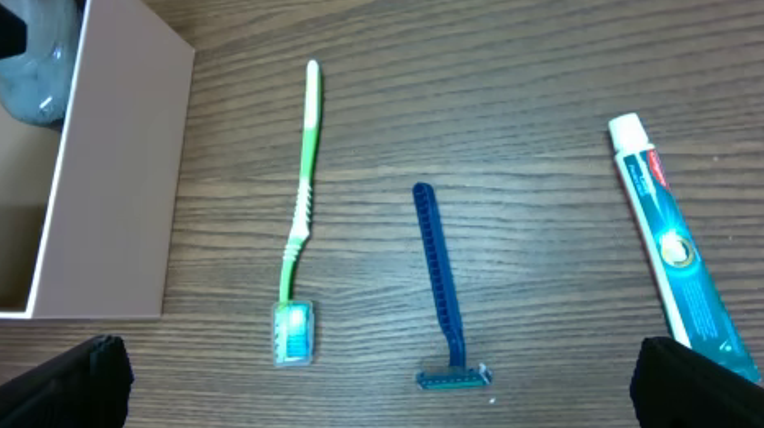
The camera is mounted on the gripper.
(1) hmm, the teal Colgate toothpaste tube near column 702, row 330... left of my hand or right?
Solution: right
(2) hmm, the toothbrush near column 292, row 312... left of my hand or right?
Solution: left
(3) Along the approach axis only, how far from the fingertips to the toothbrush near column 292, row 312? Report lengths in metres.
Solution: around 0.171 m
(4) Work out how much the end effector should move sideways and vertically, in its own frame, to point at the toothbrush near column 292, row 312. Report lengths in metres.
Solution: 0.047 m left, 0.127 m down
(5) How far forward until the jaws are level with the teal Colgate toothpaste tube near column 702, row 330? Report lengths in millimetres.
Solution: around 135 mm
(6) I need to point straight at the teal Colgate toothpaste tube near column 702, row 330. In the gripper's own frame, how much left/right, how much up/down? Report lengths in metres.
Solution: 0.162 m right, 0.108 m down
